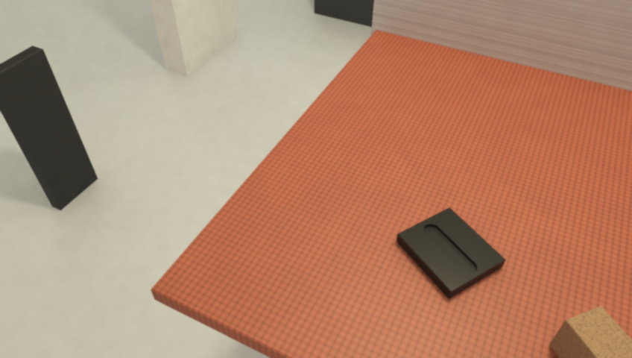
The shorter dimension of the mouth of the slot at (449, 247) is 26 mm.
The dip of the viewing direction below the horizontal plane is 44 deg.
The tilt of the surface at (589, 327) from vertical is 90 deg.
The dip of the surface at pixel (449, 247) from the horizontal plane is 1 deg.
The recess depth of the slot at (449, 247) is 6 mm.
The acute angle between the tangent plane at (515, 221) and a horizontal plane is 0 deg.
